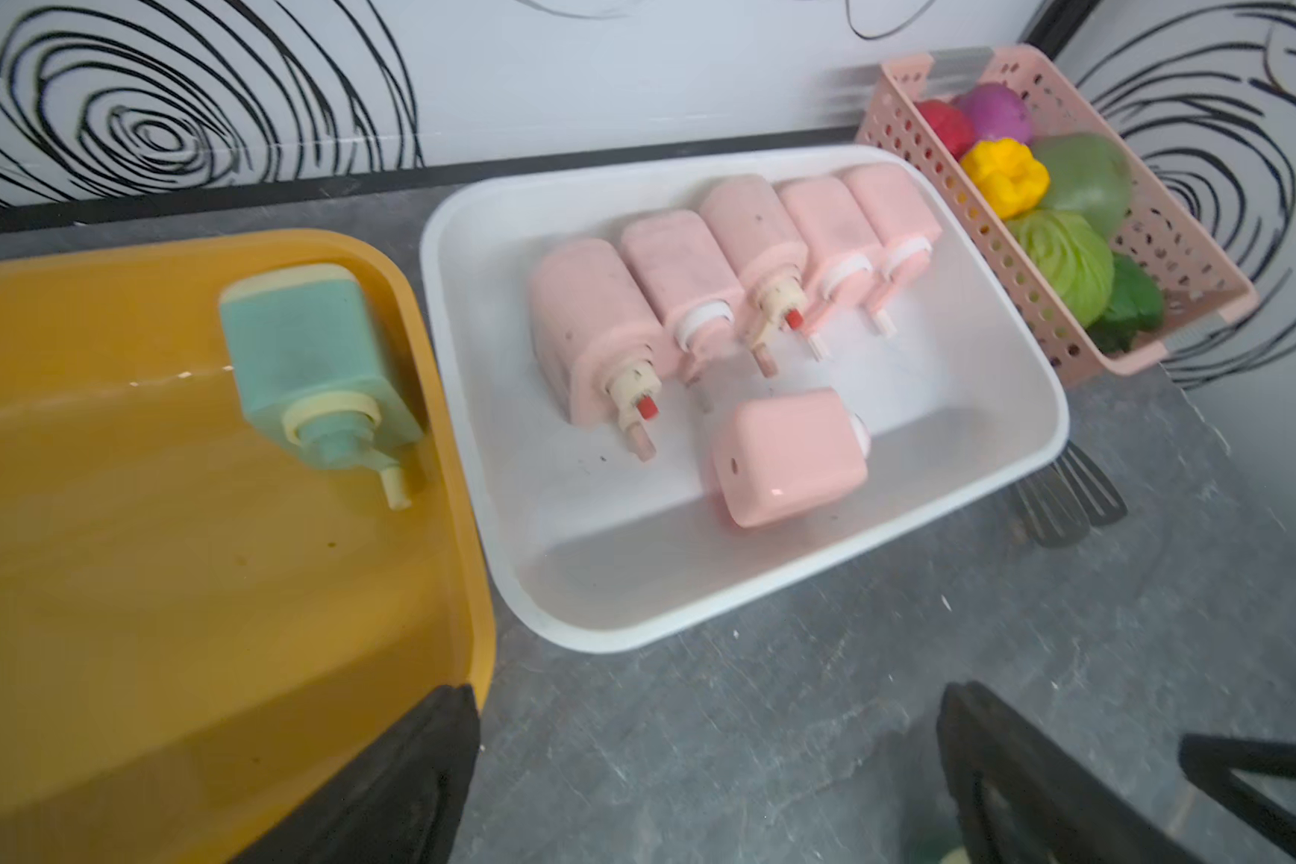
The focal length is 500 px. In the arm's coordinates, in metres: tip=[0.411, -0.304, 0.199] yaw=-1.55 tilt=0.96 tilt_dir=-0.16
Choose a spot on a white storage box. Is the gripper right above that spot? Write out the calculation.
White storage box: at (617, 551)
Spot straight below the gripper: (615, 698)
Offset right in the image ≈ -0.004 m
Offset up in the image ≈ 0.070 m
Image right, in the arm's axes = (cos(yaw), sin(yaw)) = (cos(-1.55), sin(-1.55)) = (0.021, -1.000)
Image up, in the arm's axes = (-sin(yaw), cos(yaw)) = (1.000, 0.021)
Move = offset right × image right + offset up × image up = -0.004 × (0.021, -1.000) + 0.070 × (1.000, 0.021) = (0.070, 0.005) m
Goal = tip + move = (0.411, -0.304) + (0.070, 0.005) = (0.481, -0.299) m
Distance to move = √(0.070² + 0.005²) = 0.070 m
Lined up (within 0.02 m)? 0.070 ≥ 0.02, so no
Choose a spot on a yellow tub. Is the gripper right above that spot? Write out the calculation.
Yellow tub: at (229, 616)
Spot straight below the gripper: (615, 698)
Offset right in the image ≈ -0.181 m
Offset up in the image ≈ 0.033 m
Image right, in the arm's axes = (cos(yaw), sin(yaw)) = (cos(-1.55), sin(-1.55)) = (0.021, -1.000)
Image up, in the arm's axes = (-sin(yaw), cos(yaw)) = (1.000, 0.021)
Move = offset right × image right + offset up × image up = -0.181 × (0.021, -1.000) + 0.033 × (1.000, 0.021) = (0.029, 0.182) m
Goal = tip + move = (0.411, -0.304) + (0.029, 0.182) = (0.440, -0.122) m
Distance to move = √(0.029² + 0.182²) = 0.184 m
Lined up (within 0.02 m)? 0.184 ≥ 0.02, so no
